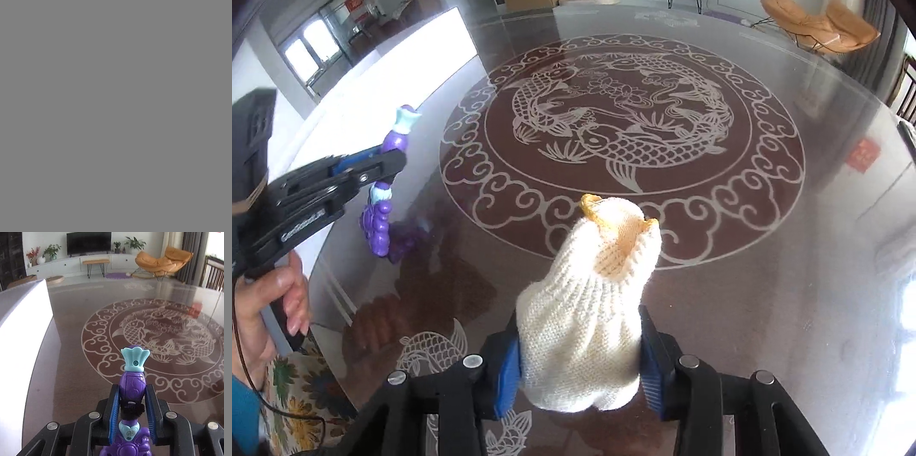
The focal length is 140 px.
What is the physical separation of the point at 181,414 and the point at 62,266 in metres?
2.916

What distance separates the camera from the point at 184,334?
28.1 cm

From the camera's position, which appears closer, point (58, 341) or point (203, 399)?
point (203, 399)

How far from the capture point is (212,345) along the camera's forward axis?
9.95 inches

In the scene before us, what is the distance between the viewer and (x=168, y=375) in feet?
0.661

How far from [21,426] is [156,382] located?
21.2 centimetres

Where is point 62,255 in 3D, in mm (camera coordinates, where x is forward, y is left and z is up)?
(2302, 1056, 1807)

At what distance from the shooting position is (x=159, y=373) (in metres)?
0.206

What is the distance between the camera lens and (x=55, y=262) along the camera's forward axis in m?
2.247

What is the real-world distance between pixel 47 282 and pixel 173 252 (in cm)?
225.8

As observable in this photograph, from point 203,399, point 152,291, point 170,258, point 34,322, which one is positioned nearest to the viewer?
point 203,399

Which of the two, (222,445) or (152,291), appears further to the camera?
(152,291)

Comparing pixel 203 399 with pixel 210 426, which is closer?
pixel 210 426

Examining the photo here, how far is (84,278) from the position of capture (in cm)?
230.7

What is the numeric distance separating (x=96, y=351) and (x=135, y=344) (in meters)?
0.072

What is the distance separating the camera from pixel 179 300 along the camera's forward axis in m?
0.418

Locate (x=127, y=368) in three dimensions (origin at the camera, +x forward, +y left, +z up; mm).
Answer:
(112, -13, -20)

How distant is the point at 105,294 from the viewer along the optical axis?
436mm

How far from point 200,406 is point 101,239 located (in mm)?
2968

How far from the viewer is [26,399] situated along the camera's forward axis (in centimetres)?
17.4

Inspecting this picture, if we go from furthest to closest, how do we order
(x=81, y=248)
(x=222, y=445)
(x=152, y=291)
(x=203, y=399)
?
1. (x=81, y=248)
2. (x=152, y=291)
3. (x=203, y=399)
4. (x=222, y=445)

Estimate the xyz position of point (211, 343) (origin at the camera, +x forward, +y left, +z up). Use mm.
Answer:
(257, -224, 5)

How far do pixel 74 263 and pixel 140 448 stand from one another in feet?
9.414
